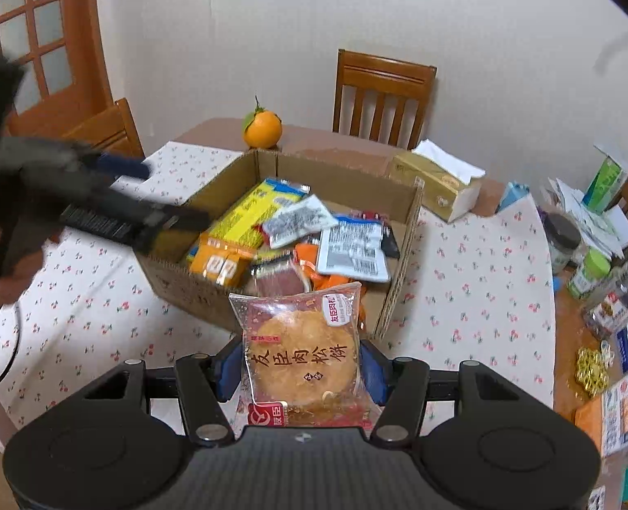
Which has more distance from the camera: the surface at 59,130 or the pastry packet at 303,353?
surface at 59,130
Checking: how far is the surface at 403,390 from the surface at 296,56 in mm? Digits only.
1382
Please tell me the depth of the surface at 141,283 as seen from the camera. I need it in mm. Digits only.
335
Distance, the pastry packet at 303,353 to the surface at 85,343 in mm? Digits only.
302
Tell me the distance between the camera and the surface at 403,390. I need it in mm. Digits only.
74
